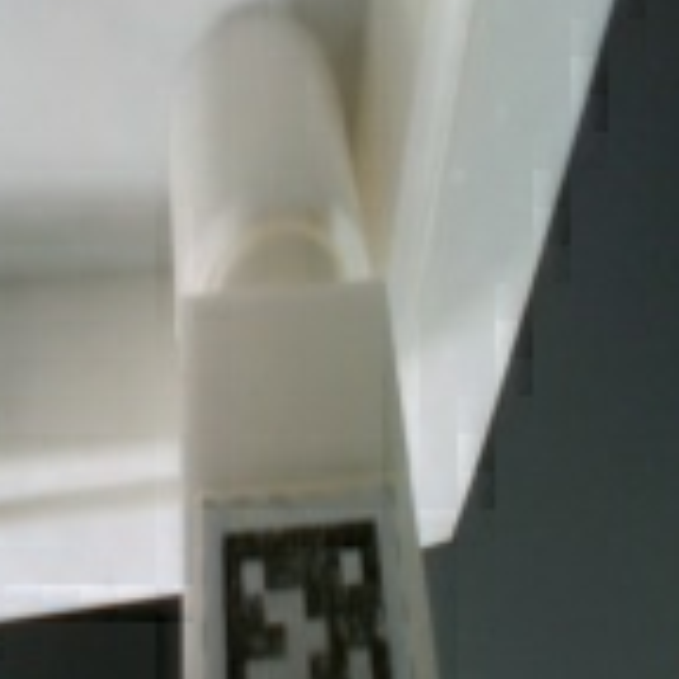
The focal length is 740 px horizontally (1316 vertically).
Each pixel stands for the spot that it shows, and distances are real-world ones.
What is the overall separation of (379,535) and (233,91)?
0.193 feet

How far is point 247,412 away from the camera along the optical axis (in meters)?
0.10

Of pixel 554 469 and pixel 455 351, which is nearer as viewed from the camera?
pixel 455 351

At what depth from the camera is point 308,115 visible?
4.97 inches

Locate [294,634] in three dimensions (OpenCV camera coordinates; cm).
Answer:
(-0.4, 1.7, 7.4)

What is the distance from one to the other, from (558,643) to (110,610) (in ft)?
0.52

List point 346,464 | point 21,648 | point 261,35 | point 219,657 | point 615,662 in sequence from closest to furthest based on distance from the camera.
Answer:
1. point 219,657
2. point 346,464
3. point 261,35
4. point 21,648
5. point 615,662

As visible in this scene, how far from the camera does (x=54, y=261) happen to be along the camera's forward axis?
0.472 ft

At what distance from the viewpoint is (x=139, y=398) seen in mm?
140

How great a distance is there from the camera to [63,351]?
0.14 meters

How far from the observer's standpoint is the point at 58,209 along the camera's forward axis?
0.14 meters

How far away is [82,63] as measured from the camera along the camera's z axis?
0.13 meters

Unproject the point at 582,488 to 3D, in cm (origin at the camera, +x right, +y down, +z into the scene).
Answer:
(7.2, 2.5, 22.8)

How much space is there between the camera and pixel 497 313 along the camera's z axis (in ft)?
0.45

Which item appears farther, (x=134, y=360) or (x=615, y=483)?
(x=615, y=483)

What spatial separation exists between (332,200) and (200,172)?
2.2 cm

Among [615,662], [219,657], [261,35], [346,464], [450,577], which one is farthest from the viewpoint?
[615,662]

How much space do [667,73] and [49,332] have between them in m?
0.13

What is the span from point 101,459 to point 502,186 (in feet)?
0.25

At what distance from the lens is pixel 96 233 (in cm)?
14.3

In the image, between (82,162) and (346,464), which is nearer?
(346,464)

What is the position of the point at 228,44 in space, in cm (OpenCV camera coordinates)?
(-1.9, -2.9, 12.8)

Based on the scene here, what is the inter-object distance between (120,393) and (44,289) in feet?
0.07
